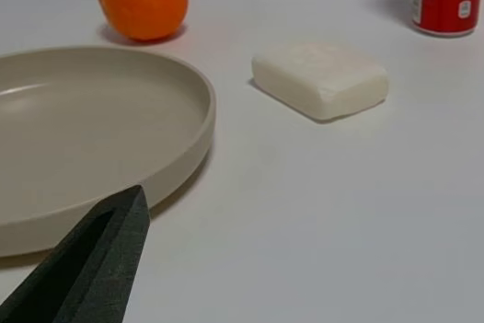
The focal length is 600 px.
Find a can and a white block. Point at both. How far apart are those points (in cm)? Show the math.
Can: pixel (441, 6), depth: about 50.2 cm
White block: pixel (322, 77), depth: about 39.7 cm
Gap across the image: about 13.3 cm
Depth gap = 50.2 - 39.7 = 10.5 cm
Straight-line distance = sqrt(gap across the image^2 + depth gap^2) = sqrt(13.3^2 + 10.5^2) = 16.9 cm
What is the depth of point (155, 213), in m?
0.320
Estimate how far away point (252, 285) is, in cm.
27.7
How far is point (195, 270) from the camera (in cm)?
28.6
